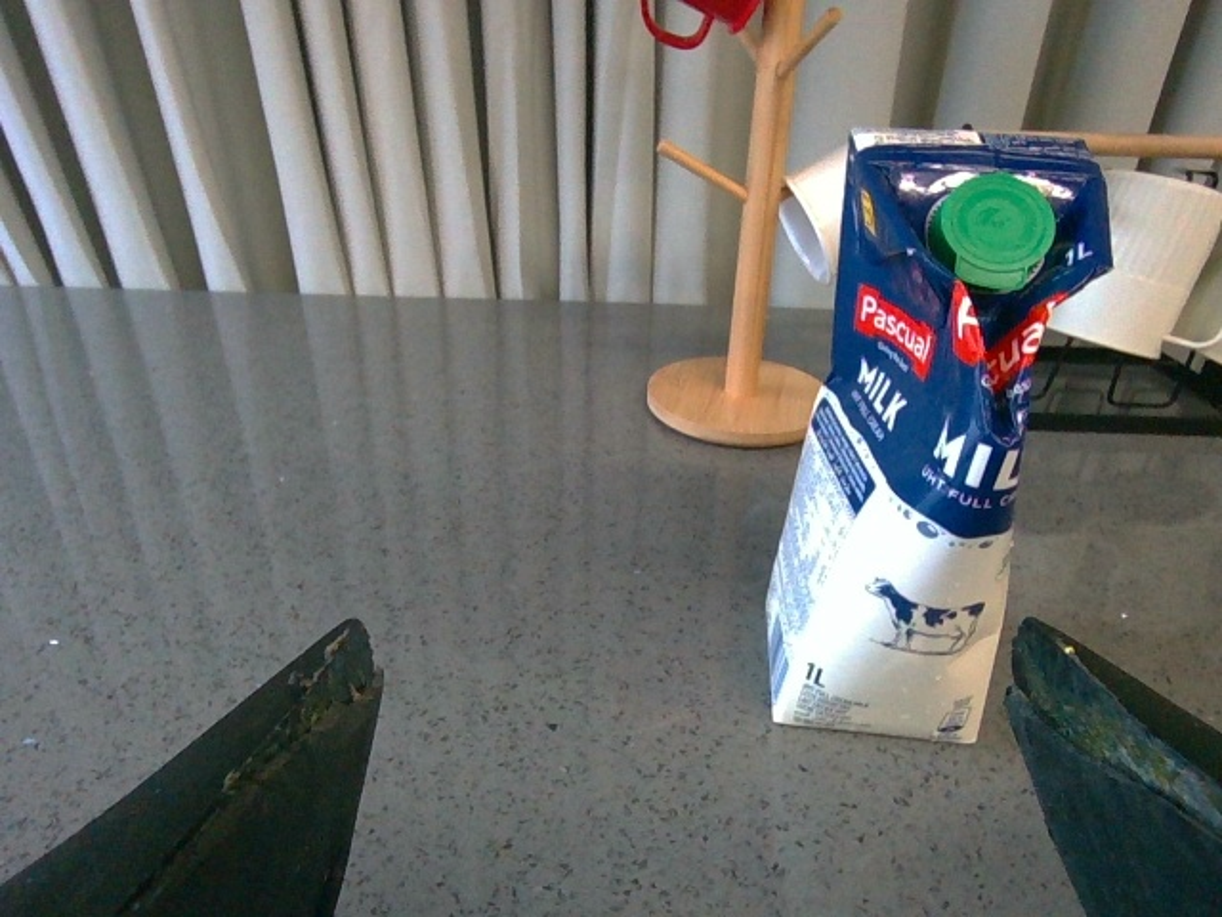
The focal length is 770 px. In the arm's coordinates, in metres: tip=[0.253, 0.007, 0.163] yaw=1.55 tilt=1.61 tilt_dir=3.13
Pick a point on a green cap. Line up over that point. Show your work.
Green cap: at (995, 224)
Spot straight below the gripper: below the picture
Offset right in the picture ~ 0.091 m
Offset up in the picture ~ 0.127 m
Picture right, in the arm's axes = (cos(yaw), sin(yaw)) = (cos(1.55), sin(1.55)) = (0.021, 1.000)
Picture up, in the arm's axes = (-sin(yaw), cos(yaw)) = (-1.000, 0.021)
Move = offset right * picture right + offset up * picture up = 0.091 * (0.021, 1.000) + 0.127 * (-1.000, 0.021) = (-0.125, 0.094) m
New position = tip + move = (0.253, 0.007) + (-0.125, 0.094) = (0.128, 0.101) m
Distance to move = sqrt((-0.125)**2 + 0.094**2) = 0.156 m
Lined up before moving (within 0.02 m)? 0.156 >= 0.02, so no
